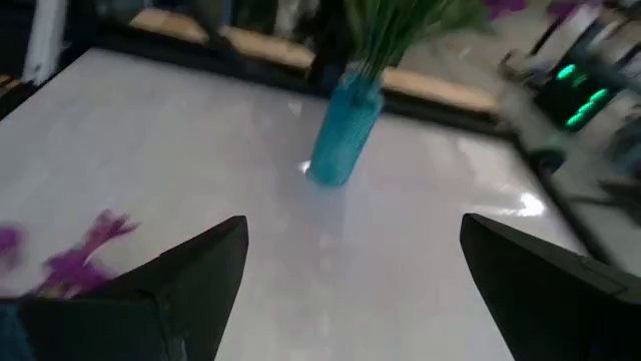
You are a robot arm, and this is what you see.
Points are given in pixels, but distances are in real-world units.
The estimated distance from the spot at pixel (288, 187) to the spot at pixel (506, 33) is 560.3 cm.
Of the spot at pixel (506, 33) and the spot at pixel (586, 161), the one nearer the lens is the spot at pixel (586, 161).
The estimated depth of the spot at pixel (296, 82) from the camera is 53.3 cm.
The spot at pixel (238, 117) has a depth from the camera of 45.2 cm.
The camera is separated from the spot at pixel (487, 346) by 30.2 cm.
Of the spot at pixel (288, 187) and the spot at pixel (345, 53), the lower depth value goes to the spot at pixel (288, 187).
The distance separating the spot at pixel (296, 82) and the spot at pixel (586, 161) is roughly 312.4 cm.
